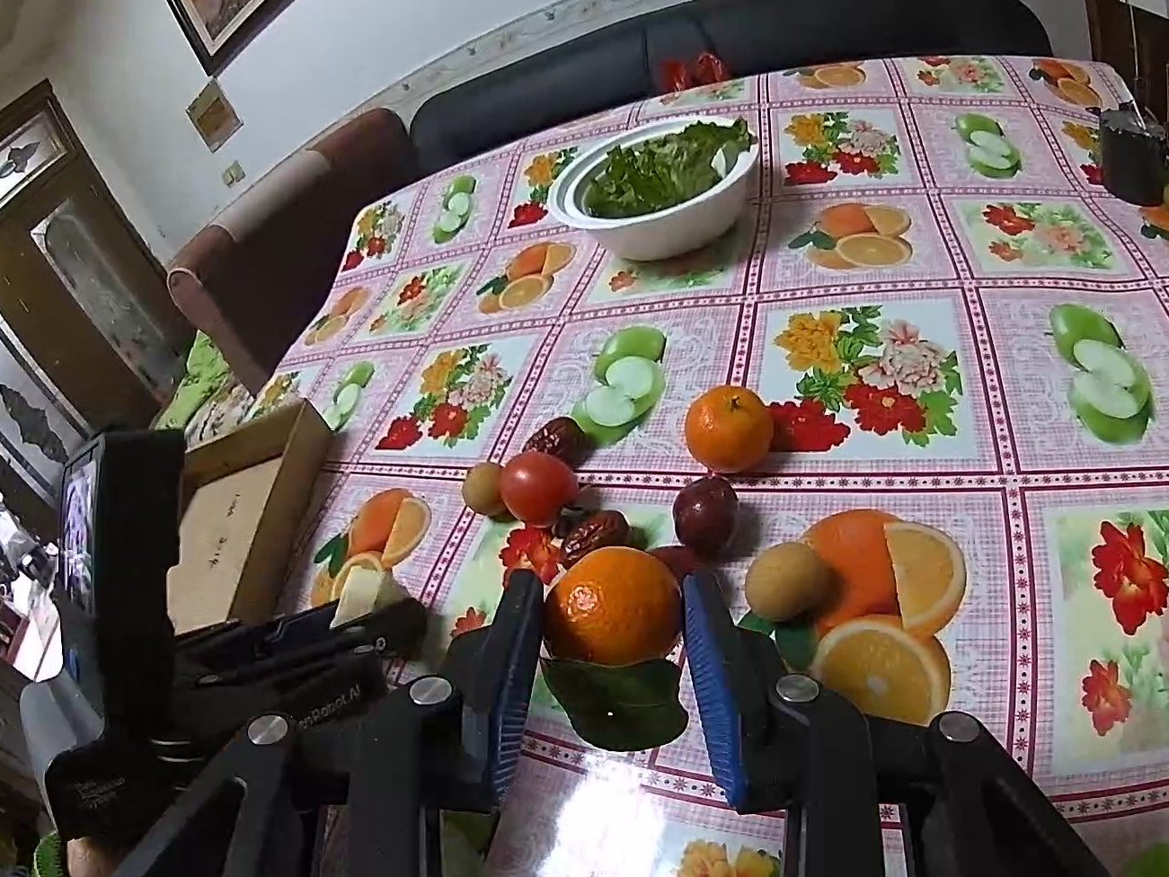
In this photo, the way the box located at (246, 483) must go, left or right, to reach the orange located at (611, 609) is right.
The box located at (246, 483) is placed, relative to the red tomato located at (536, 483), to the left in this shot.
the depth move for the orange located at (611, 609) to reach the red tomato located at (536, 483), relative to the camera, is farther
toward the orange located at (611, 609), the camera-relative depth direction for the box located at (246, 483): closer
